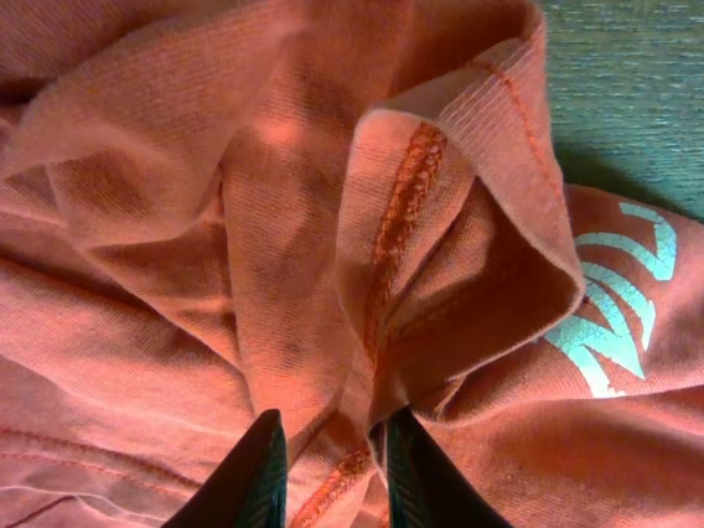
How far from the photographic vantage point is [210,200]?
0.11 m

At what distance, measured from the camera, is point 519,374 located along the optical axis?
0.372ft

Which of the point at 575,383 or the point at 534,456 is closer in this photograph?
the point at 575,383

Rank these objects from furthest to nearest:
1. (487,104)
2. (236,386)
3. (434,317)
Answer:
(236,386)
(434,317)
(487,104)

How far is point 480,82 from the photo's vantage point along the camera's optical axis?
8.5 cm

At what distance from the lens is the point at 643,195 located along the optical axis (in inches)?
4.92

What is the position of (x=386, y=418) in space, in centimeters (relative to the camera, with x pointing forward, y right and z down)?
(10.2, 0.7, 3.3)

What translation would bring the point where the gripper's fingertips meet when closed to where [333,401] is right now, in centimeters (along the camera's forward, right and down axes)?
(3.1, -0.2, 0.2)

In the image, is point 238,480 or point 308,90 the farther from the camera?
point 308,90

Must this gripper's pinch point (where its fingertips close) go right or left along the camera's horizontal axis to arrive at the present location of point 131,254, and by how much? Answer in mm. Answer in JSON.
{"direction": "left", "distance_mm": 50}

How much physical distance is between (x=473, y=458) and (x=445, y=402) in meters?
0.04

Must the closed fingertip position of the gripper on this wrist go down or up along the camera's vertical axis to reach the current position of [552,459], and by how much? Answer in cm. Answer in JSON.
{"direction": "down", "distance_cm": 2.3}

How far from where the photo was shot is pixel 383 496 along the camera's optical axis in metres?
0.15

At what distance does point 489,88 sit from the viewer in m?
0.09

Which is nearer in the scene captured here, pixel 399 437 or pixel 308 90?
pixel 399 437

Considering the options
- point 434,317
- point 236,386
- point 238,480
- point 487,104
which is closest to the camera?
point 238,480

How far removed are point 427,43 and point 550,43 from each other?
30 mm

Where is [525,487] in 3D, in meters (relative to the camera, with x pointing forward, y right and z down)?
(0.137, 0.050, 0.064)

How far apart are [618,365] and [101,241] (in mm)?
125

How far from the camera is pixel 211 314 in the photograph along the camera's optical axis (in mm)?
121

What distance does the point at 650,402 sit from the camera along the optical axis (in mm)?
136

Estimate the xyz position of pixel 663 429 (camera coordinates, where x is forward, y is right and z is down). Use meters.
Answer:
(0.143, 0.093, 0.049)

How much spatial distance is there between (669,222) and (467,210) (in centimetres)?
5.7

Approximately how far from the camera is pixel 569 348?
113 millimetres

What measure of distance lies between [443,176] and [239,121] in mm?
45

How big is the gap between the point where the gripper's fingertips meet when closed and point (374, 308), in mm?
28

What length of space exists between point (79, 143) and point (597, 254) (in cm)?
11.7
